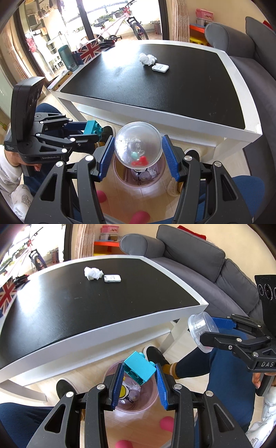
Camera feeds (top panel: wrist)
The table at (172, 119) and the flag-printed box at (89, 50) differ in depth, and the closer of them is the table.
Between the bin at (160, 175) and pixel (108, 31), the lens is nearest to the bin at (160, 175).
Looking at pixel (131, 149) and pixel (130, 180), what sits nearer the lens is pixel (131, 149).
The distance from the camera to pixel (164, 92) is 0.25 m.
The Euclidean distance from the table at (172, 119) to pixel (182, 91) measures 0.08 m.
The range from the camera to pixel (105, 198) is 0.44 m.
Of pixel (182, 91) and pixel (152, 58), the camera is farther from pixel (152, 58).
